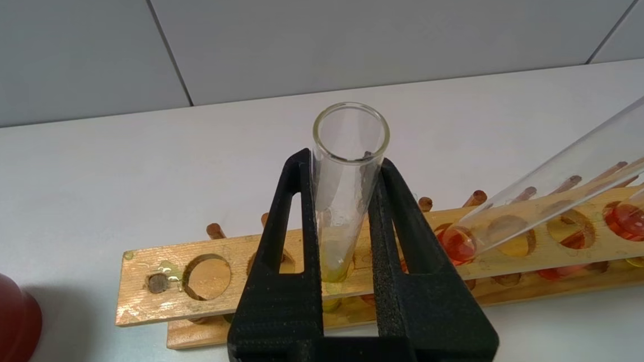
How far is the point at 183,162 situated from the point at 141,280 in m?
0.165

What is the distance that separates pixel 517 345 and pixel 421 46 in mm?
248

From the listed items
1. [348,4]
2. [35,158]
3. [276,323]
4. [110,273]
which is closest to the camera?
[276,323]

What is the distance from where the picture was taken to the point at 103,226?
11.05 inches

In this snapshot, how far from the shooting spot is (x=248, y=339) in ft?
0.231

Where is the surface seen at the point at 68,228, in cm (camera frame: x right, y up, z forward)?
(-20.4, -3.8, 28.0)

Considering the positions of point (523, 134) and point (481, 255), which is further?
point (523, 134)

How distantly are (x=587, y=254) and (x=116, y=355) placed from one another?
10.99 inches

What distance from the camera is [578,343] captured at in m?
0.240

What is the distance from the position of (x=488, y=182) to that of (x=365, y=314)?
0.155 meters

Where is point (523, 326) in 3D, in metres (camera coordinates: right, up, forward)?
(0.133, -0.096, 0.245)

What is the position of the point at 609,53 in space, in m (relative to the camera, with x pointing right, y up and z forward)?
(0.289, 0.128, 0.370)

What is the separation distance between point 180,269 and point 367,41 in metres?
0.245

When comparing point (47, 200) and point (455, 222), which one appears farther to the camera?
point (47, 200)

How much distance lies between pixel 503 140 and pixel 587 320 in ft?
0.499

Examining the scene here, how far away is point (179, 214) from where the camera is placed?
28.7 centimetres

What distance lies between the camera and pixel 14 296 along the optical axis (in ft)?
0.713

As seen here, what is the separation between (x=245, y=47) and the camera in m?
0.302

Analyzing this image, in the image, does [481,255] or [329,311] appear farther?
[329,311]

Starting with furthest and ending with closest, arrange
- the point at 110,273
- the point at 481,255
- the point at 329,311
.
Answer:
the point at 110,273
the point at 329,311
the point at 481,255

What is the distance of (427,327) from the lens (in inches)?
2.82

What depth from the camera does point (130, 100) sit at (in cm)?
33.4

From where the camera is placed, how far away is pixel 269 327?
7.3 cm
